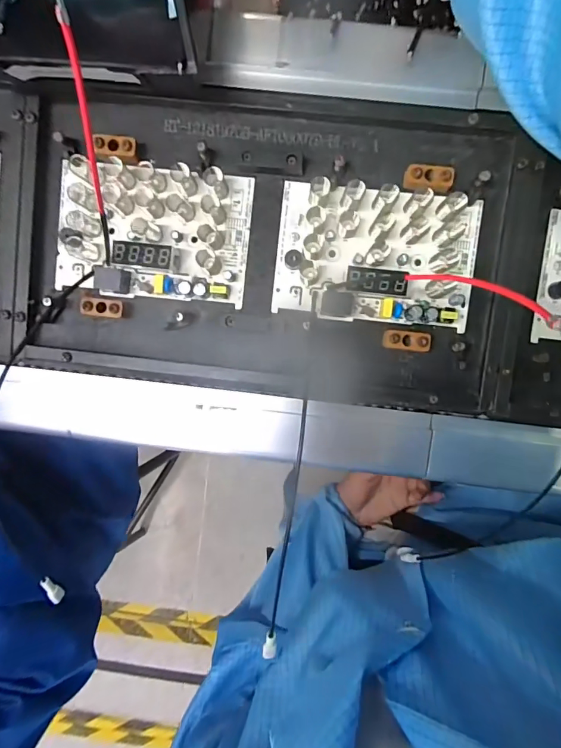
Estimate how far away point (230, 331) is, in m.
0.279
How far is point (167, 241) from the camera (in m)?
0.281
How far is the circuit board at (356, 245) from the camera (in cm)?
28.6
